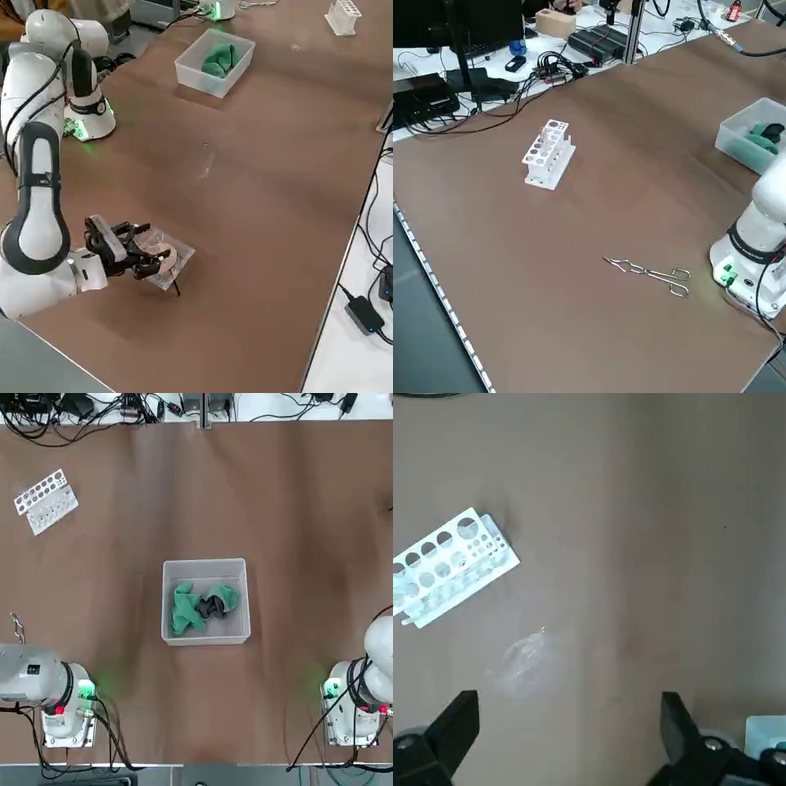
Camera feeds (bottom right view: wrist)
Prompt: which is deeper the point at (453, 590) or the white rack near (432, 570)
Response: point at (453, 590)

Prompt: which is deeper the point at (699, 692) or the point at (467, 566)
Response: point at (699, 692)

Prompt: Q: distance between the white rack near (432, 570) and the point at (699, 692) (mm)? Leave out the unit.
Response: 515

